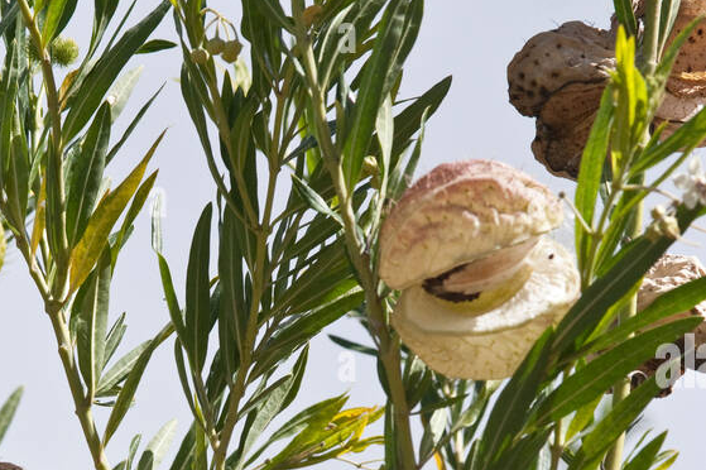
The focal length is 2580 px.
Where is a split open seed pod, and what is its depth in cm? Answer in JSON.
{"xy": [476, 267], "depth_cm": 81.2}
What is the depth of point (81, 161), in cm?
103.6
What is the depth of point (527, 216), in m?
0.807
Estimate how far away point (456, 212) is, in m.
0.800
